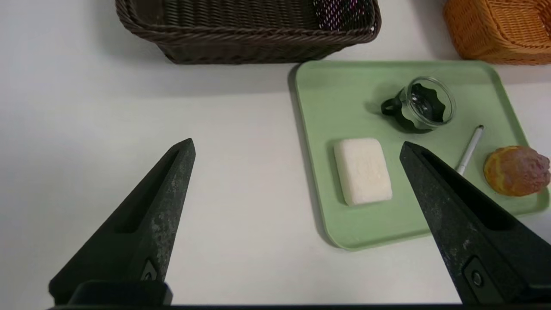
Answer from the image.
**If the white soap bar were pushed sideways toward the image's nearest edge, would it go left or right? Answer in JSON.**
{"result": "right"}

**To hold on to the white soap bar with a single half-width crop, which side should I cut away, left or right? Answer in JSON.**
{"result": "left"}

